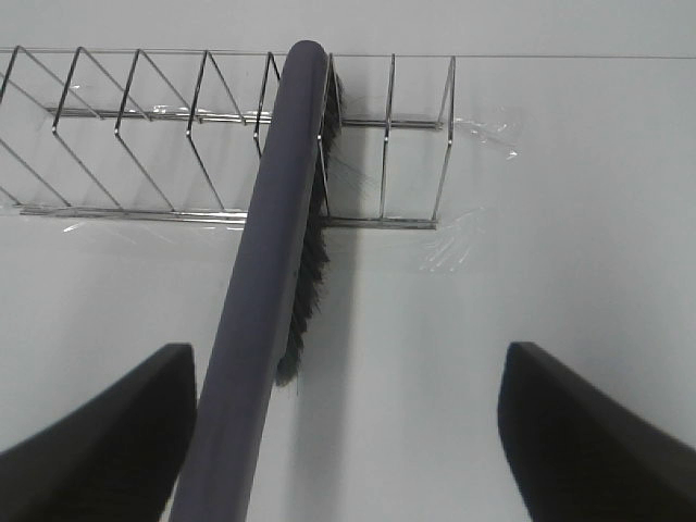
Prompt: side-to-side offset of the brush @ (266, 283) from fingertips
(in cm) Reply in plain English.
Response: The left/right displacement of the brush @ (266, 283) relative to the tool tip is 4 cm left.

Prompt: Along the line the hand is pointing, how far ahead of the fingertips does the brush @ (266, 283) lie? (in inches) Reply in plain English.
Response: In the gripper's forward direction, the gap from the tips to the brush @ (266, 283) measures 5 in.

